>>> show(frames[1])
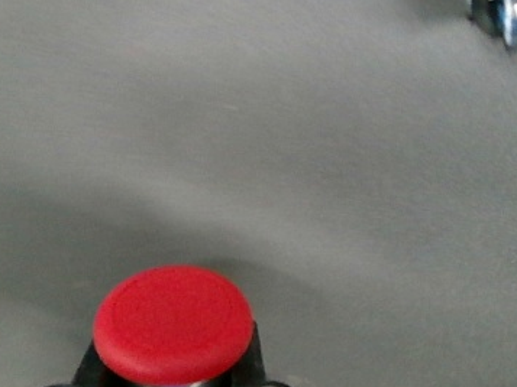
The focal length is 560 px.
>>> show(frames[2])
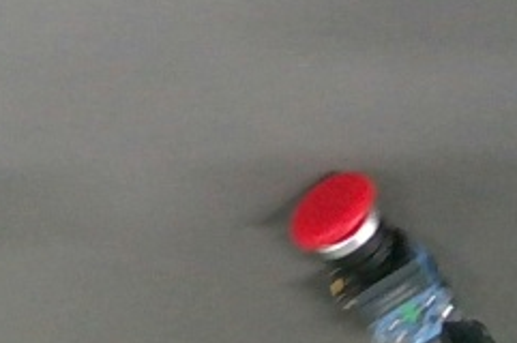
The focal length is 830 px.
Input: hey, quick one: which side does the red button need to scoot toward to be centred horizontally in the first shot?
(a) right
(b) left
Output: (a)
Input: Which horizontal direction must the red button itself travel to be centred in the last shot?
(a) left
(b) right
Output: (a)
